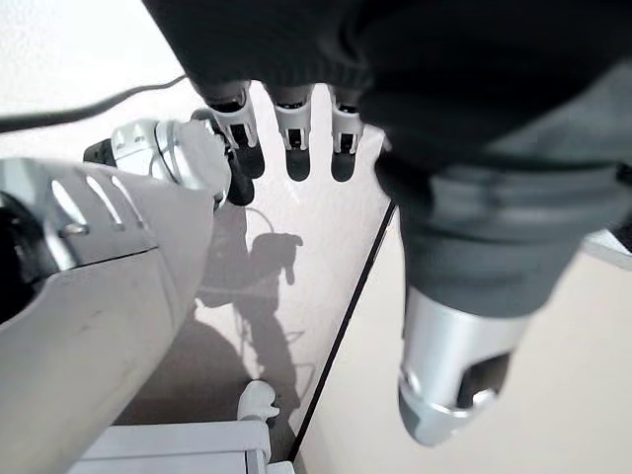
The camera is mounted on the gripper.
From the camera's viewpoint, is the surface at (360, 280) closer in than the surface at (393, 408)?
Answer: No.
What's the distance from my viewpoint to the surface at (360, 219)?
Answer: Approximately 75.7 cm.
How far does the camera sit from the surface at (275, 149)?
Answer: Somewhere near 66.0 cm.
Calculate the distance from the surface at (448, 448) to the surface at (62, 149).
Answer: About 83.0 cm, straight-line.
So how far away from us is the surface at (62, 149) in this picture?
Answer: The camera is 55.9 cm from the surface at (62, 149).
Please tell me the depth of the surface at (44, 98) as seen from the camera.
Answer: That's 52.9 cm.
